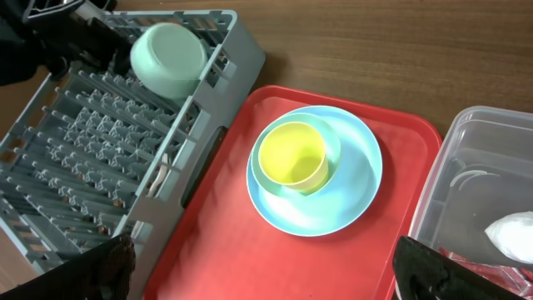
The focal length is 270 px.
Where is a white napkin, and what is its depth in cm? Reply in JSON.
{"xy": [512, 233], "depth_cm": 24.3}
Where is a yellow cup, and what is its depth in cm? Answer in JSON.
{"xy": [291, 156], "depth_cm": 35.2}
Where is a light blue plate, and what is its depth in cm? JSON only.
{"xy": [350, 192], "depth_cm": 34.4}
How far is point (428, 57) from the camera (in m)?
0.379
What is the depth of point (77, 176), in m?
0.595
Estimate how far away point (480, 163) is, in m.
0.299
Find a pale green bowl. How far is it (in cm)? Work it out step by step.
Pixel: (169, 61)
Opposite edges: (134, 42), (200, 75)
Apparent size = sqrt((200 - 134)^2 + (75 - 42)^2) = 74 px
True size: about 11.1 cm
Distance = focal length * true size / apparent size = 270 * 11.1 / 74 = 40.5 cm
